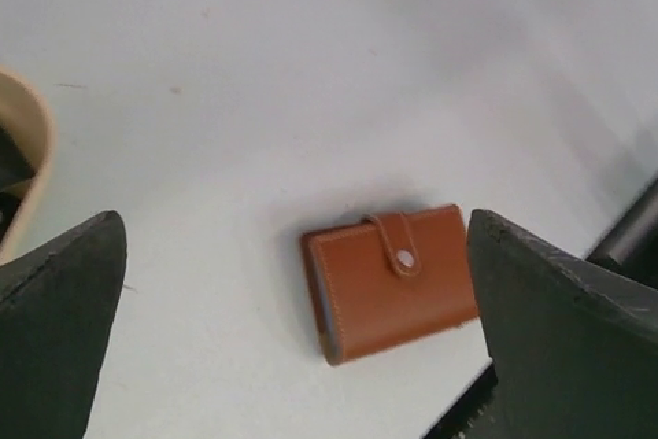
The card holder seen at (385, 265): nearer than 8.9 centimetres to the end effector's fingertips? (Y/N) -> N
